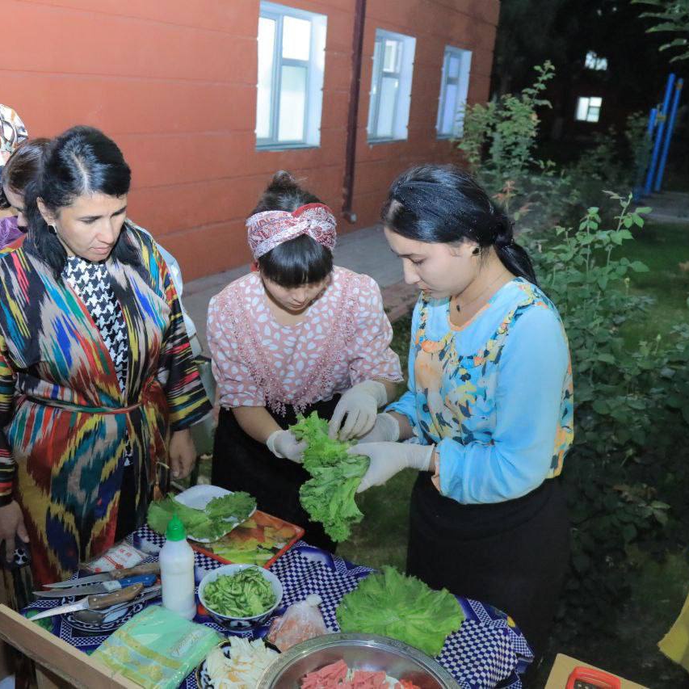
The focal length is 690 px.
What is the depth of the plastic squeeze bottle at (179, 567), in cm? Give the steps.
Edges: (175, 516), (178, 614)
True span across the view ≈ 24.0 cm
Span in the image = √((178 − 175)² + (614 − 516)²) = 98 px
Distance from the camera = focal length × true span / span in the image = 690 × 24.0 / 98 = 169.0 cm
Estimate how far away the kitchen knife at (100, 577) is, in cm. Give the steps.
Edges: (45, 585), (159, 567)
True span across the view ≈ 30.5 cm
Span in the image = √((159 − 45)² + (585 − 567)²) = 115 px
Distance from the camera = focal length × true span / span in the image = 690 × 30.5 / 115 = 183.0 cm
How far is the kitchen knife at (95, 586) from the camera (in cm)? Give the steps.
Edges: (36, 597), (157, 579)
True span across the view ≈ 31.4 cm
Span in the image = √((157 − 36)² + (597 − 579)²) = 122 px
Distance from the camera = focal length × true span / span in the image = 690 × 31.4 / 122 = 177.6 cm
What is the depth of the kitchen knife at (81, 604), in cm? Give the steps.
Edges: (29, 619), (142, 591)
True span across the view ≈ 28.7 cm
Span in the image = √((142 − 29)² + (619 − 591)²) = 116 px
Distance from the camera = focal length × true span / span in the image = 690 × 28.7 / 116 = 170.7 cm
